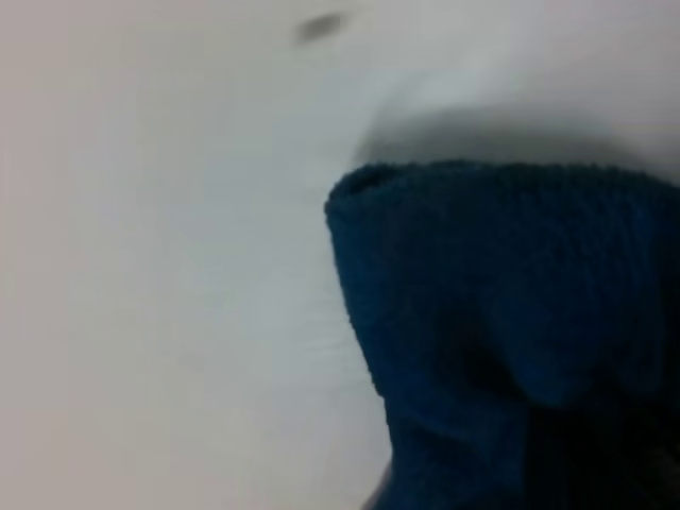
the surface at x=148, y=30 camera range (meters): 0.11
closer one (the surface at x=158, y=427, the surface at x=665, y=62): surface at x=665, y=62
camera-to-surface at x=182, y=181 distance (meters): 0.12
the surface at x=57, y=44 distance to camera (meters): 0.11
